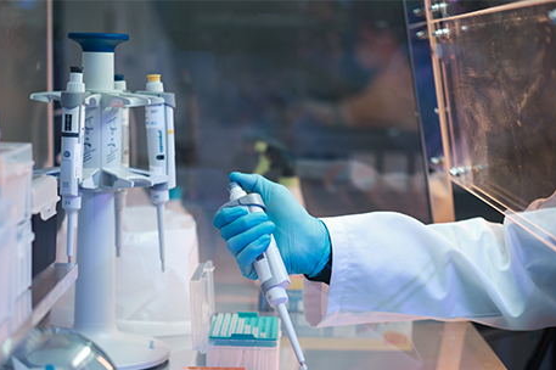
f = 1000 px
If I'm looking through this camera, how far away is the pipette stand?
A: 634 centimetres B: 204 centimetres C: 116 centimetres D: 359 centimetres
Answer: C: 116 centimetres
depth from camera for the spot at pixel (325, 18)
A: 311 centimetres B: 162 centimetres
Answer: B: 162 centimetres
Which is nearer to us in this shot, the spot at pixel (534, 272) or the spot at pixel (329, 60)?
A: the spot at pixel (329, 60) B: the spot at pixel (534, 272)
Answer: B: the spot at pixel (534, 272)
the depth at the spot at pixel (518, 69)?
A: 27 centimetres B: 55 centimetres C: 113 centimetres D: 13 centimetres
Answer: C: 113 centimetres
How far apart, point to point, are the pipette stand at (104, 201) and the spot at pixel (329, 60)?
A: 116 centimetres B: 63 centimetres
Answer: B: 63 centimetres
